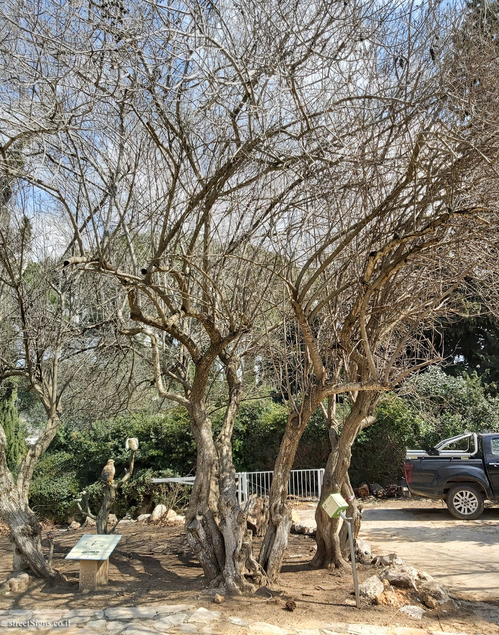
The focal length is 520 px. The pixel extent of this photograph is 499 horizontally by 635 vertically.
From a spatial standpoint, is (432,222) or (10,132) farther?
(10,132)

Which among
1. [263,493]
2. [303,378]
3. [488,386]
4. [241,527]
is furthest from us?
[488,386]

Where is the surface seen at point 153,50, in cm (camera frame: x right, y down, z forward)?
(-92, -257, 506)

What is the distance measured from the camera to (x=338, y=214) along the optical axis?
5969mm

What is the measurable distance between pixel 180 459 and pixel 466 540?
7.63 meters

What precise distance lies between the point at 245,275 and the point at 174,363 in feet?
7.76

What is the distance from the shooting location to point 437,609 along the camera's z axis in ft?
16.7

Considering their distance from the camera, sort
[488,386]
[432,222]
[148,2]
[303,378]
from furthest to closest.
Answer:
[488,386], [303,378], [432,222], [148,2]

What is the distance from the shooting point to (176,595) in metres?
5.64

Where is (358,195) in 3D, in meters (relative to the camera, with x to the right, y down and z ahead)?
(1.20, -1.34, 5.78)

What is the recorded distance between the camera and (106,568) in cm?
616

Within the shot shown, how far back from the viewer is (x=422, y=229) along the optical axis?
4.88m

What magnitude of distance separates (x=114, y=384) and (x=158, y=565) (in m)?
3.41

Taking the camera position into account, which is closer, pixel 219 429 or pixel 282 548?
pixel 282 548

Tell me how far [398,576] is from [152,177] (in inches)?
222

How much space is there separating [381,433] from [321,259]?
850 cm

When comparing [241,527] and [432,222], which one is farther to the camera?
[241,527]

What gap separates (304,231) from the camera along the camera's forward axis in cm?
617

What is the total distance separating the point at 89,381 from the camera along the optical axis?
8.95 meters

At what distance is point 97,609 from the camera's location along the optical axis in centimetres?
522

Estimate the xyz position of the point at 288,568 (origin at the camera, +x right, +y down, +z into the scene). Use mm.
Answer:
(513, 3291, 6863)

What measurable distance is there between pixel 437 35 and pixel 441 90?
1.66 ft

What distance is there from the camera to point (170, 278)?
8.26 meters
